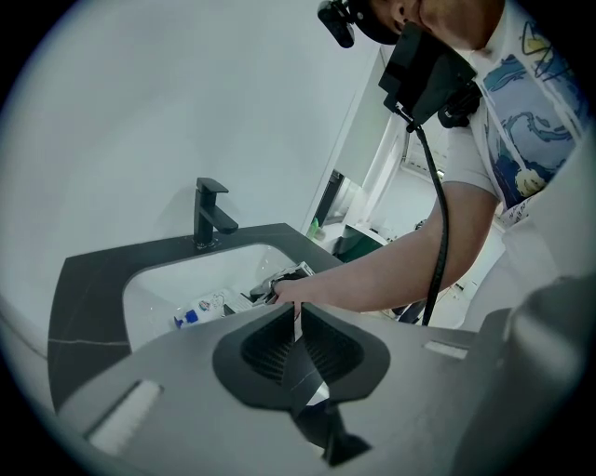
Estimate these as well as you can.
| farther target (the spot at pixel [313, 230], the spot at pixel [407, 169]) | spot at pixel [407, 169] |
| the spot at pixel [216, 293] distance from lens (centimeters) | 35.7 |
| deeper of the spot at pixel [269, 256] and the spot at pixel [375, 241] | spot at pixel [375, 241] |
| the spot at pixel [392, 291] depth (from camera) (centimeters) | 18.6 |
| lens-to-spot at pixel [236, 257] distance (centimeters) | 41.2 |
| the spot at pixel [236, 257] to the spot at pixel [216, 293] dist (centimeters) | 12.3 |
